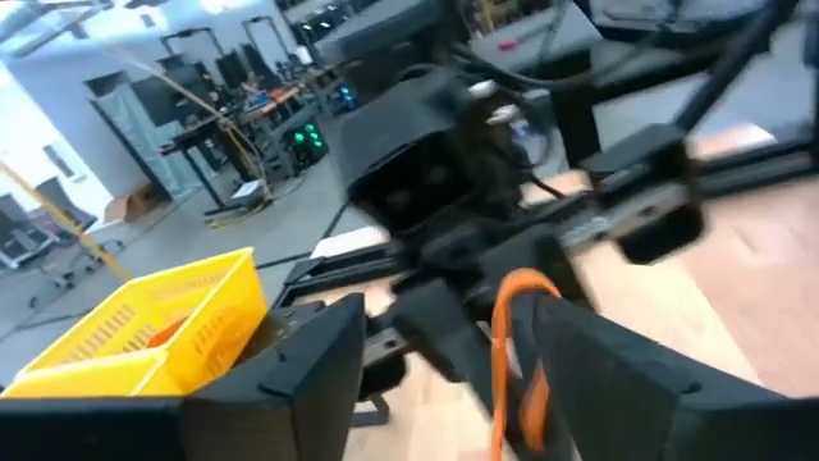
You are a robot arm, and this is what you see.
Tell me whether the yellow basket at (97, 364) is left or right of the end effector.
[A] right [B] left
[B] left
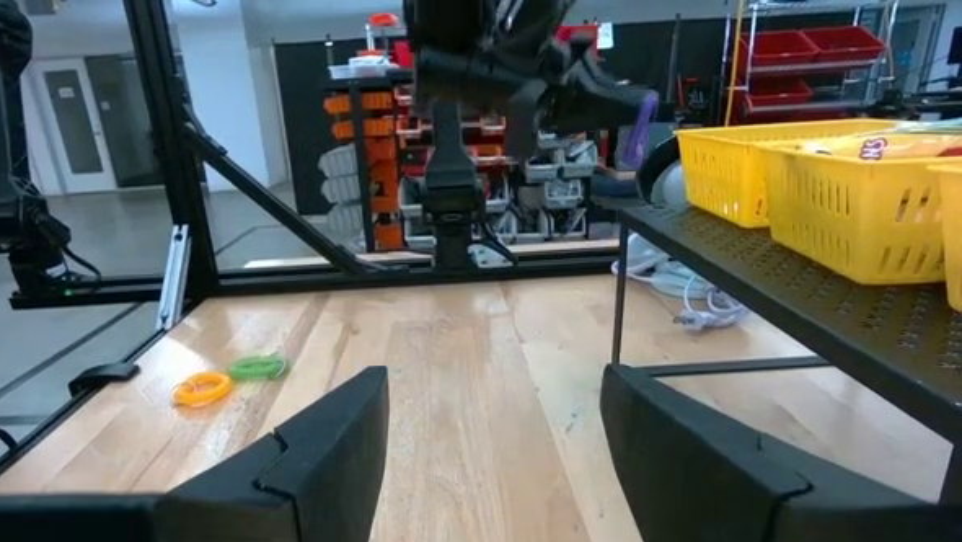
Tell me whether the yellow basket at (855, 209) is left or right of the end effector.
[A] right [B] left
[A] right
